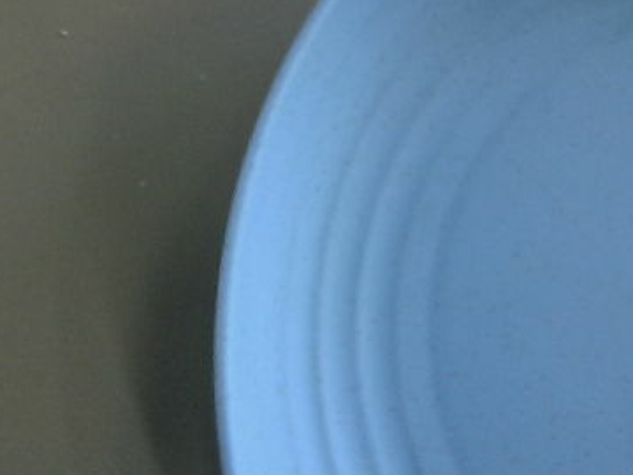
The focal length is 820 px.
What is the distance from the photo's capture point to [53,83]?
0.536 feet

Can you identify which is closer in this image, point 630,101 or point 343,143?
point 343,143

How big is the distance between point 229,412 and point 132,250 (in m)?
0.044

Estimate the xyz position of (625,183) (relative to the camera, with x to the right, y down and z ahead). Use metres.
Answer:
(0.067, -0.012, 0.181)

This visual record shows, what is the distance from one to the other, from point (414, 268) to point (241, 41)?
2.36 inches

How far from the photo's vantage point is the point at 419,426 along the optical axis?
169mm

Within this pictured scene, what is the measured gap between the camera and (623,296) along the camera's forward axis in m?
0.180

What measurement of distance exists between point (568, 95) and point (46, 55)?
0.112 meters

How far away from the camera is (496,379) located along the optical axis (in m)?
0.173

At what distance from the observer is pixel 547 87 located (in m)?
0.178

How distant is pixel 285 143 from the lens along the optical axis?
0.490ft

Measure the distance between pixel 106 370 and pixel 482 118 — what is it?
3.68 inches

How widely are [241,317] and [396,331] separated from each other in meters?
0.038

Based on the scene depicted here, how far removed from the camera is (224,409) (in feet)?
0.450

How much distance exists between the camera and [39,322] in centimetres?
16.1

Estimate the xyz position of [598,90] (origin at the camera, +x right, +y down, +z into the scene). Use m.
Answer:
(0.062, -0.032, 0.181)

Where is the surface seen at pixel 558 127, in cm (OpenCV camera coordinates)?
(5.2, -2.4, 17.9)

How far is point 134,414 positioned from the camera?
0.537 ft

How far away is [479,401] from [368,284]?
33 mm

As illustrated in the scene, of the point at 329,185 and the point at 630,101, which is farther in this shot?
the point at 630,101
